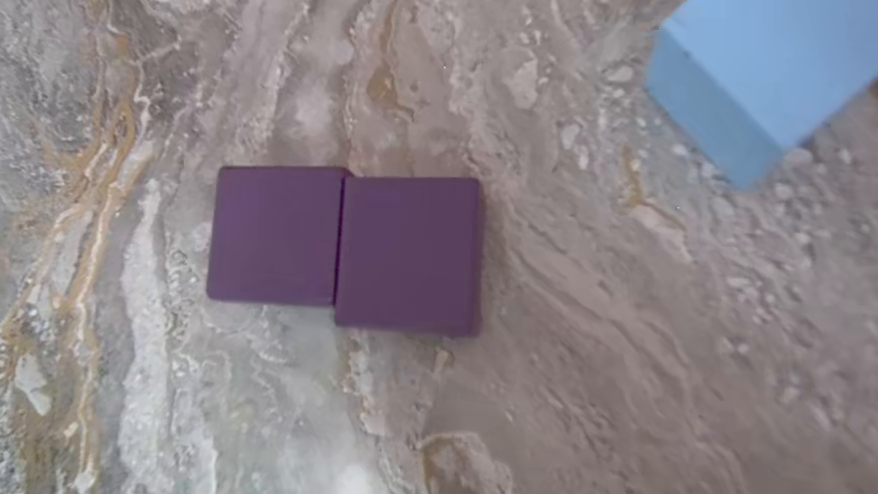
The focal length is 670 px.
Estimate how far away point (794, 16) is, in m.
0.115
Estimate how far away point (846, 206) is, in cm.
13.4
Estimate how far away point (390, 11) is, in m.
0.168
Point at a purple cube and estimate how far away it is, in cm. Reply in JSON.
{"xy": [411, 222], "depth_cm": 14.1}
